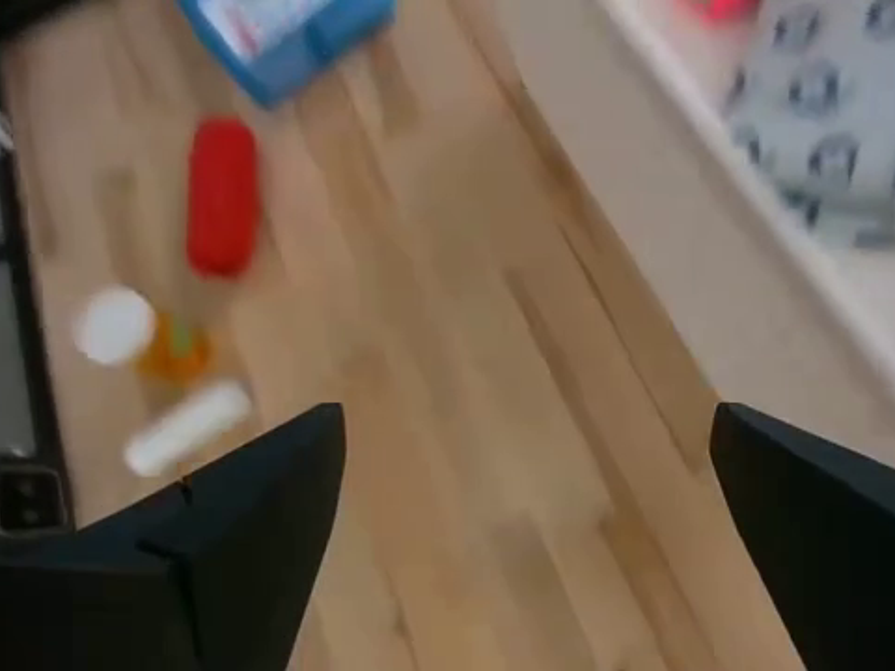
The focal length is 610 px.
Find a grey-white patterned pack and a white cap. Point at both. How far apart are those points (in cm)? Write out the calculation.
Grey-white patterned pack: pixel (849, 73), depth ≈ 32.3 cm
White cap: pixel (114, 323), depth ≈ 35.4 cm
Offset across the image ≈ 43.4 cm
Depth offset = 35.4 - 32.3 = 3.1 cm
Straight-line distance = √(offset across the image² + depth offset²) = √(43.4² + 3.1²) = 43.5 cm
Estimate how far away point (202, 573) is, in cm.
6.1
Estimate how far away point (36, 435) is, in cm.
41.7
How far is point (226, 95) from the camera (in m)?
0.475
